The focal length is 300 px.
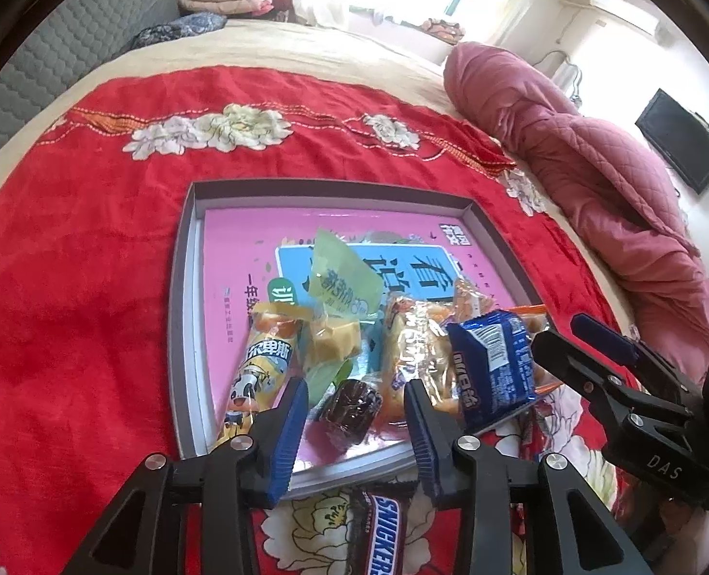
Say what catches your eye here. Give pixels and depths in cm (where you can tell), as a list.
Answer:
- red cloth [75, 268]
- yellow stick packet [260, 365]: 13.7 cm
- green packet [341, 278]: 17.3 cm
- small brown candy [350, 405]: 14.6 cm
- pink quilt [582, 148]: 46.9 cm
- grey tray [184, 317]: 15.8 cm

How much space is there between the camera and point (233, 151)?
0.280m

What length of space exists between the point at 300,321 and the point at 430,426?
10.5 centimetres

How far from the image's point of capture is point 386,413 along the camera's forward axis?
15.7cm

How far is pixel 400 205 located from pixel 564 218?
50.1 cm

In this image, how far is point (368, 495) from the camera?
0.136 metres

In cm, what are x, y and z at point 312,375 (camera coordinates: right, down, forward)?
(-2.3, 4.8, 15.6)

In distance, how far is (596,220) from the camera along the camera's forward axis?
0.478 metres

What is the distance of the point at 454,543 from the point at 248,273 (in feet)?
0.767

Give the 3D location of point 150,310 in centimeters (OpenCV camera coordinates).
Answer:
(-13.2, 1.3, 16.0)

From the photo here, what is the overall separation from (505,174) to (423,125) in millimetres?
169

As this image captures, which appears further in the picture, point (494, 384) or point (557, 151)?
point (557, 151)

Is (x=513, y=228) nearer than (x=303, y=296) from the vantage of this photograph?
No

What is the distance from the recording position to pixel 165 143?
0.837 feet

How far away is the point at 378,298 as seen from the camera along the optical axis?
204mm

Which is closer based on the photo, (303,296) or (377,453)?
(377,453)

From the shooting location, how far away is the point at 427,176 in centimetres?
36.5

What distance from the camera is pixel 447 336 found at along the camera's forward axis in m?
0.183
